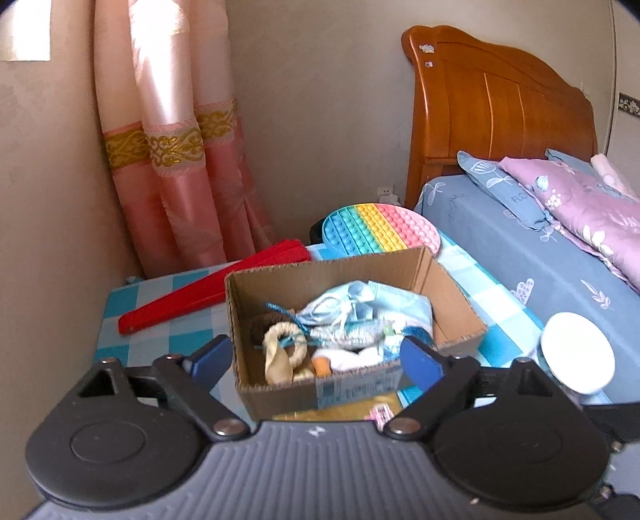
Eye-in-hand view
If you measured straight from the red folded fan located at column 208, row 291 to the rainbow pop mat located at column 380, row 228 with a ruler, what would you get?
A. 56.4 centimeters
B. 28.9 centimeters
B.
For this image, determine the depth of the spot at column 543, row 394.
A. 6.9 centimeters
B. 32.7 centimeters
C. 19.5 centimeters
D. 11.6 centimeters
A.
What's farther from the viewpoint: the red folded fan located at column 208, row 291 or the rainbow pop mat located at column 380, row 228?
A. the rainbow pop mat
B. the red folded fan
A.
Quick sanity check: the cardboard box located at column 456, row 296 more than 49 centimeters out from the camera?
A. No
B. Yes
A.
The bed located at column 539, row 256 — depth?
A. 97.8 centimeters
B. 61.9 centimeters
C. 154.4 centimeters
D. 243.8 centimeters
B.
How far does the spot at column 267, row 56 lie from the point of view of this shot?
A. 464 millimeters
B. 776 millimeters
B.
